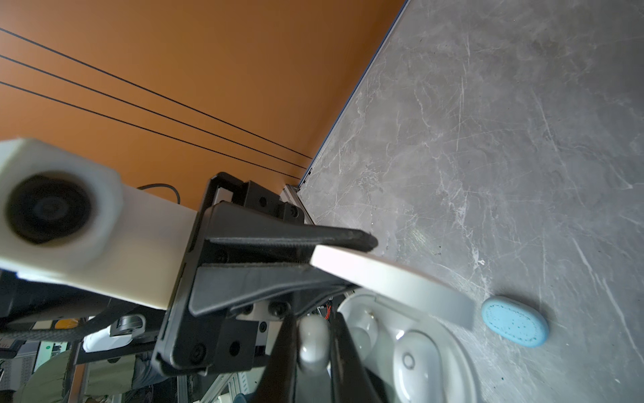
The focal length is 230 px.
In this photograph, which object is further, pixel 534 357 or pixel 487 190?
pixel 487 190

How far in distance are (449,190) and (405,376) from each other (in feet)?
1.12

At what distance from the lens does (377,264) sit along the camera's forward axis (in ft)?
0.22

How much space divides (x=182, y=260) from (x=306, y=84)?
50.2 cm

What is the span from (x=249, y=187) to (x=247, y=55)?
16.08 inches

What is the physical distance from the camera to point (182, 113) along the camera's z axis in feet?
1.53

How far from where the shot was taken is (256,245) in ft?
0.34

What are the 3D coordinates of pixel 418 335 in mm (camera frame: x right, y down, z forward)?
(34, 43, 74)

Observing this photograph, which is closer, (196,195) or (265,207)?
(265,207)

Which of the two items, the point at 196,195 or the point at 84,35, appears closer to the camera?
the point at 84,35

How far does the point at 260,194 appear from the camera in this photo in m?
0.15

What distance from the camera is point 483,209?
0.32 metres

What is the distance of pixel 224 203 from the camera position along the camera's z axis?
11.7cm

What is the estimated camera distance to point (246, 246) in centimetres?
10.8

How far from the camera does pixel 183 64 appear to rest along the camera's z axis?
1.370 ft

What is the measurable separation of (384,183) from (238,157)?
0.36 meters

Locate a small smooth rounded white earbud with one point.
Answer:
(314, 345)

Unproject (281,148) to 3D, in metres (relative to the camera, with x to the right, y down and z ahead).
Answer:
(-0.091, -0.117, 0.615)
